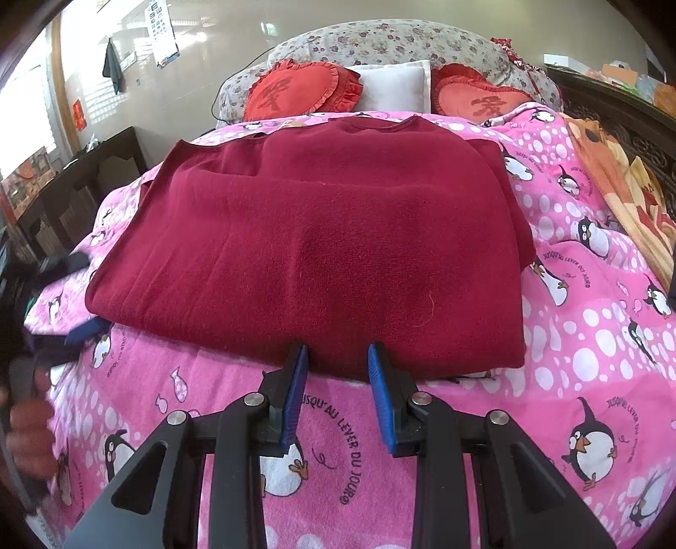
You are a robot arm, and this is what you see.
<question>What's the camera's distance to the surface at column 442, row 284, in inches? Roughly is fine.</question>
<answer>Around 5 inches</answer>
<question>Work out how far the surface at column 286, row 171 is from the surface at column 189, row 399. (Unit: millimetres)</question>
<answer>Around 179 millimetres</answer>
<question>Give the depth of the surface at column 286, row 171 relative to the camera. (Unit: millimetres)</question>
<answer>Around 195 millimetres</answer>
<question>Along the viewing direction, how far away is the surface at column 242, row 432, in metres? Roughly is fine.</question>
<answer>Around 0.06 metres</answer>
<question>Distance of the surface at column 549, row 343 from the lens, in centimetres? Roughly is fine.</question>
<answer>Around 12 centimetres</answer>
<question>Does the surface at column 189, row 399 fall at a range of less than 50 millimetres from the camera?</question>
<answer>No</answer>
